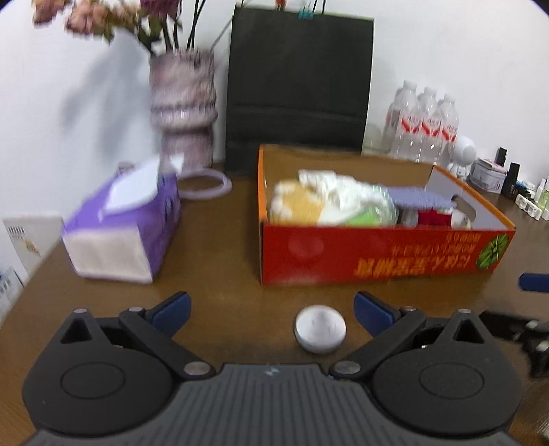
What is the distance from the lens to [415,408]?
0.130 ft

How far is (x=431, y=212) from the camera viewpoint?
277 millimetres

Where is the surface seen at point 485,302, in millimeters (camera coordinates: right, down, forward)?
(250, 85, 214)

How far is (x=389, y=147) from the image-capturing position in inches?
20.67

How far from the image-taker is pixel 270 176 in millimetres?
415

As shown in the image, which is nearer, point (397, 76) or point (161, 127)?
point (161, 127)

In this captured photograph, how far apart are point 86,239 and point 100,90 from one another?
50.3cm

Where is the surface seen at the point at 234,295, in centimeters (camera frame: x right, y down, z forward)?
(-3.6, 6.0, 22.9)

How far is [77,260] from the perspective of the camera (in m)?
0.21

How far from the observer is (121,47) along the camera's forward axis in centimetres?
40.5

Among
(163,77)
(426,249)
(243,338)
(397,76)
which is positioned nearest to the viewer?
(243,338)

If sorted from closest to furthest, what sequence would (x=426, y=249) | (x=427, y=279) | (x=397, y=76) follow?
(x=426, y=249), (x=427, y=279), (x=397, y=76)

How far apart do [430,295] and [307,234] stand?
0.16 m

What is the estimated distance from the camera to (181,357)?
0.06 meters

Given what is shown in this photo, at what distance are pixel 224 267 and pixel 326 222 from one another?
11.3cm

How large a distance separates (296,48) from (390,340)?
1.502 ft

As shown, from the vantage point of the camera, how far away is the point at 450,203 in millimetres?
299

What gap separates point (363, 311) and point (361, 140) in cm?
40.3

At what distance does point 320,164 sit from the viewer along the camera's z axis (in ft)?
1.33

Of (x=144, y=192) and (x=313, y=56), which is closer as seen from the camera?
(x=144, y=192)

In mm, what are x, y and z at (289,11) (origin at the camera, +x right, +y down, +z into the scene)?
(30, -387, 329)

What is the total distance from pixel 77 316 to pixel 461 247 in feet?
1.05

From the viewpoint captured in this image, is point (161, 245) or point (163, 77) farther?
point (163, 77)
